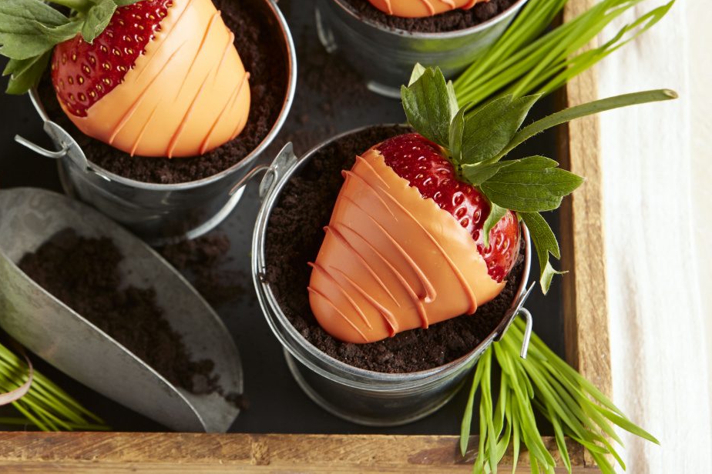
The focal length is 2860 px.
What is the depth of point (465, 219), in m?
0.708
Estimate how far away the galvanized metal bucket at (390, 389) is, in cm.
73.6
